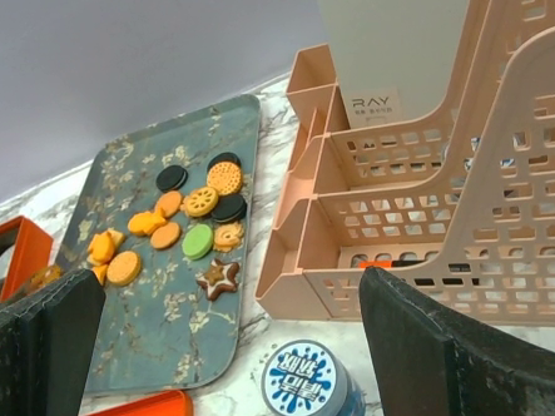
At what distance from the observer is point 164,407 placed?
0.480 m

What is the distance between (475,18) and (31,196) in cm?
77.3

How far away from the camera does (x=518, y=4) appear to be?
280 millimetres

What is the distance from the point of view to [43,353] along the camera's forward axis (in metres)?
0.105

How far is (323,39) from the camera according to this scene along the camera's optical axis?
0.740m

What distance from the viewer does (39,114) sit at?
77.1 cm

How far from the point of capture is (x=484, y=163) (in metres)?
0.270

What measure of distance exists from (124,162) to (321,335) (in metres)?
0.476

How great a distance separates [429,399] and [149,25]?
69.7cm

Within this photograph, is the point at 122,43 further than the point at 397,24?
Yes

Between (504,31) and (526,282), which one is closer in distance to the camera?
(504,31)

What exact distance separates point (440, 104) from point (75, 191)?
23.90 inches

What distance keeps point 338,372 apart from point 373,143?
0.770 feet

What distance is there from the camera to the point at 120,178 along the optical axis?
2.508 feet

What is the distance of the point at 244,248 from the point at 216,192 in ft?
0.308

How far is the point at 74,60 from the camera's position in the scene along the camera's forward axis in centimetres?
71.3

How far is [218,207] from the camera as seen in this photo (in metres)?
0.605

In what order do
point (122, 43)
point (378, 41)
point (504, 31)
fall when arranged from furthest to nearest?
point (122, 43), point (378, 41), point (504, 31)

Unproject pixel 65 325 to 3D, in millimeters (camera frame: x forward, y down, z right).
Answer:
(118, 29, -53)

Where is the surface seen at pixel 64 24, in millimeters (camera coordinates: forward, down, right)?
(672, -258, -299)

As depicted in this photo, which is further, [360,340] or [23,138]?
[23,138]

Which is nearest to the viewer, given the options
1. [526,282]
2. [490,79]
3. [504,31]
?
[504,31]

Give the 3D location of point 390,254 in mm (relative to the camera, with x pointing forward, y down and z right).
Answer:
(488, 46, 110)
